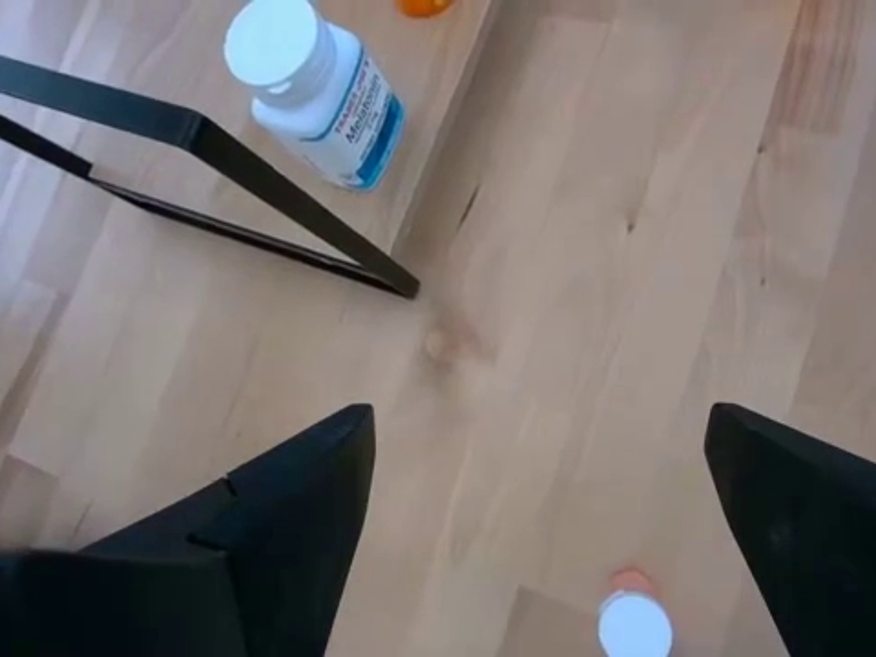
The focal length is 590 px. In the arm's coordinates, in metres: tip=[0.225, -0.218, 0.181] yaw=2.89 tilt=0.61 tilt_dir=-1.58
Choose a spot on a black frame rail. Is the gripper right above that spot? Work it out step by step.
Black frame rail: pixel (139, 115)
Spot straight below the gripper: (568, 463)
Offset right in the picture ≈ -0.106 m
Offset up in the picture ≈ 0.087 m
Picture right, in the arm's axes = (cos(yaw), sin(yaw)) = (cos(2.89), sin(2.89)) = (-0.969, 0.249)
Picture up, in the arm's axes = (-sin(yaw), cos(yaw)) = (-0.249, -0.969)
Move = offset right × picture right + offset up × picture up = -0.106 × (-0.969, 0.249) + 0.087 × (-0.249, -0.969) = (0.081, -0.111) m
Target = tip + move = (0.225, -0.218) + (0.081, -0.111) = (0.306, -0.329) m
Length of the move = √(0.081² + (-0.111)²) = 0.137 m
Lined up (within 0.02 m)? 0.137 ≥ 0.02, so no
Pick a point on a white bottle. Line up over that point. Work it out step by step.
White bottle: pixel (325, 103)
Spot straight below the gripper: (568, 463)
Offset right in the picture ≈ -0.088 m
Offset up in the picture ≈ 0.139 m
Picture right, in the arm's axes = (cos(yaw), sin(yaw)) = (cos(2.89), sin(2.89)) = (-0.969, 0.249)
Picture up, in the arm's axes = (-sin(yaw), cos(yaw)) = (-0.249, -0.969)
Move = offset right × picture right + offset up × picture up = -0.088 × (-0.969, 0.249) + 0.139 × (-0.249, -0.969) = (0.051, -0.157) m
Target = tip + move = (0.225, -0.218) + (0.051, -0.157) = (0.276, -0.375) m
Length of the move = √(0.051² + (-0.157)²) = 0.165 m
Lined up to begin with (within 0.02 m)? 0.165 ≥ 0.02, so no
